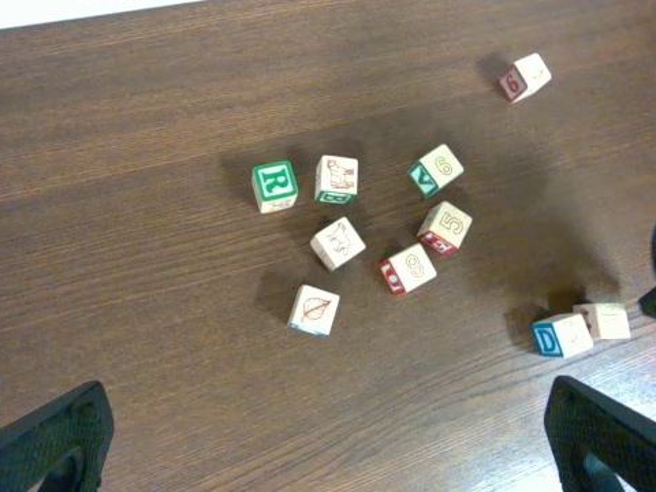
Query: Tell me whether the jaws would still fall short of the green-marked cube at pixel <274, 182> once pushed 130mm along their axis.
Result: yes
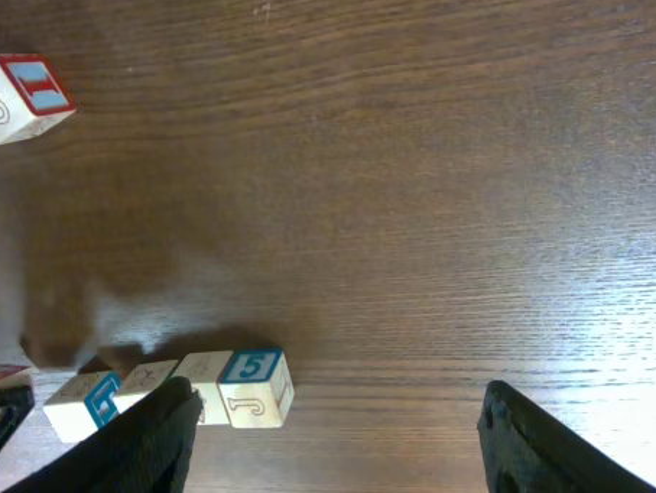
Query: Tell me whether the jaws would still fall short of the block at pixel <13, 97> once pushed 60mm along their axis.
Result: yes
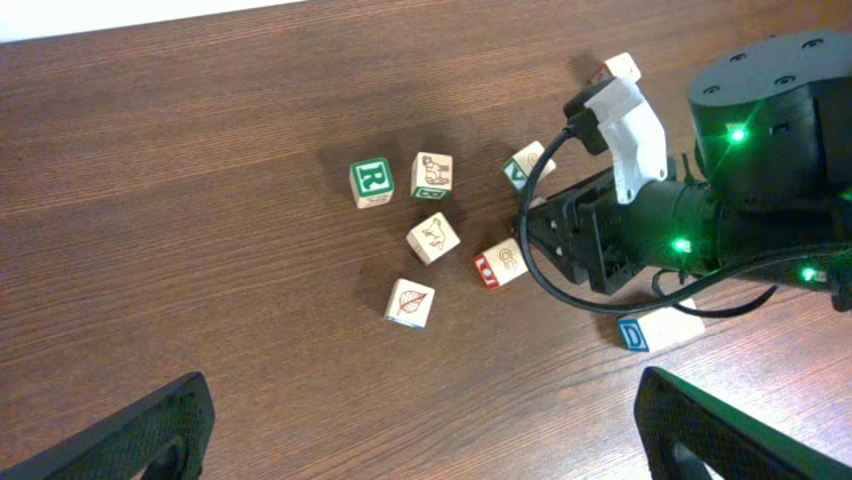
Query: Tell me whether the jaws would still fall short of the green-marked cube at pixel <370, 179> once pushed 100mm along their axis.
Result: yes
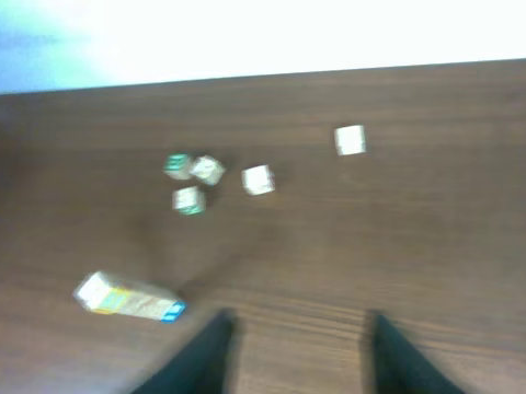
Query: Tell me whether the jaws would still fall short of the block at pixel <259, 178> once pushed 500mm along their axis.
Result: no
